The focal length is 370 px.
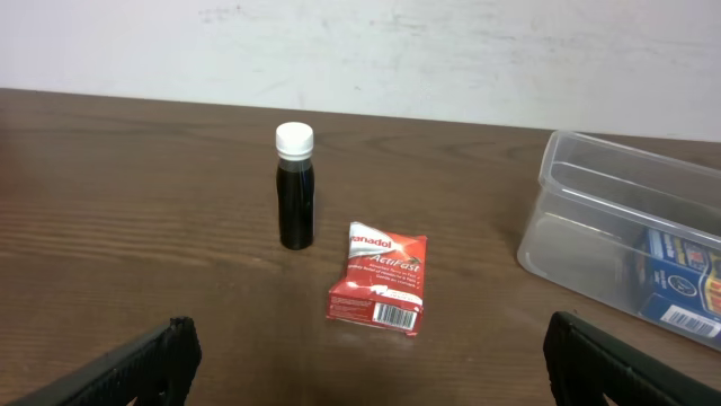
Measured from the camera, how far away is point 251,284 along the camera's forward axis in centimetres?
30.1

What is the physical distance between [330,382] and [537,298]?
0.20 meters

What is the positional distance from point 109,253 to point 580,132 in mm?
676

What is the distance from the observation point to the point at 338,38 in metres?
0.51

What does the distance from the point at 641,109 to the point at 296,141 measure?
60.1cm

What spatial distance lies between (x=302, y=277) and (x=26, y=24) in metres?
0.52

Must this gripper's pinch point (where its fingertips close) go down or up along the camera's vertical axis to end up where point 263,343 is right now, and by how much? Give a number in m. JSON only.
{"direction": "down", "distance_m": 0.066}

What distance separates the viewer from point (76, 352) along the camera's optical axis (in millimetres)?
241

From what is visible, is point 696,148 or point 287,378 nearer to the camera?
point 287,378

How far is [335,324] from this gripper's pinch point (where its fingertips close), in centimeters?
19.5

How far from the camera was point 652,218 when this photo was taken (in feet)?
0.88

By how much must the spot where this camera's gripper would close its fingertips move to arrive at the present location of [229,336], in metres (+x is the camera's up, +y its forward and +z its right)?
(-0.062, 0.167, -0.095)

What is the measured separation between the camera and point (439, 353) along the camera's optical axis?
10.66 inches

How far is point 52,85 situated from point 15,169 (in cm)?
21.4

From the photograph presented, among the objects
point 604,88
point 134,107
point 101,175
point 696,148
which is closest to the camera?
point 101,175

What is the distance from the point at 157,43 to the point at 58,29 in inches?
4.98

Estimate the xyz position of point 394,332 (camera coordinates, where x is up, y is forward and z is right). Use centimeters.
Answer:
(-9.8, 28.0, 2.5)

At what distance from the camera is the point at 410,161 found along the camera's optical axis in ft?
1.60

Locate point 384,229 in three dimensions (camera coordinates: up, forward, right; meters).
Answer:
(-0.026, 0.374, 0.023)

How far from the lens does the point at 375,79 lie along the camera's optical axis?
545 mm

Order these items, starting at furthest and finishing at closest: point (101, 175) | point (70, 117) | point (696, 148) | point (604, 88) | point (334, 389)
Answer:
1. point (696, 148)
2. point (604, 88)
3. point (70, 117)
4. point (101, 175)
5. point (334, 389)

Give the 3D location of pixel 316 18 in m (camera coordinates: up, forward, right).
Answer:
(0.251, 0.494, -0.063)

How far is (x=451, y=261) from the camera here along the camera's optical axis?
34.8 cm

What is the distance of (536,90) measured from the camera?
56.5 cm

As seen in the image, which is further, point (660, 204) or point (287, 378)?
point (660, 204)

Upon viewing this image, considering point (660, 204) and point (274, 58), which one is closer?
point (660, 204)

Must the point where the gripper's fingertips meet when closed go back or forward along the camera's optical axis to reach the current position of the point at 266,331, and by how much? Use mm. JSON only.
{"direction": "forward", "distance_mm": 174}
